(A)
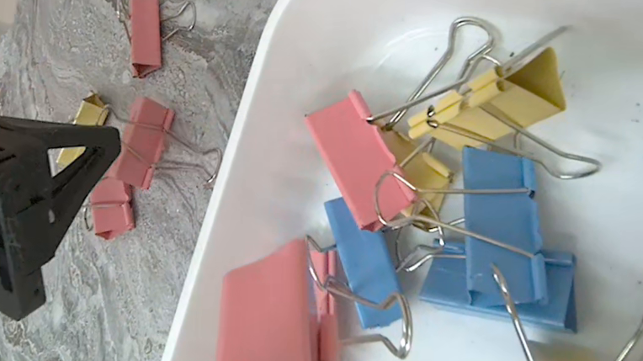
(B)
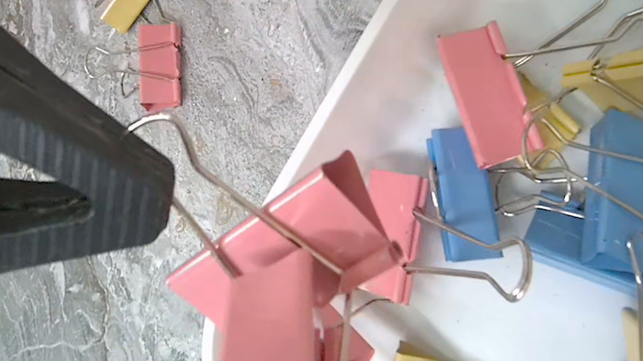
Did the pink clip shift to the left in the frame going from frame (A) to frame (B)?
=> No
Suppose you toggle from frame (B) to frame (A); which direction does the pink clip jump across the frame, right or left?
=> Left
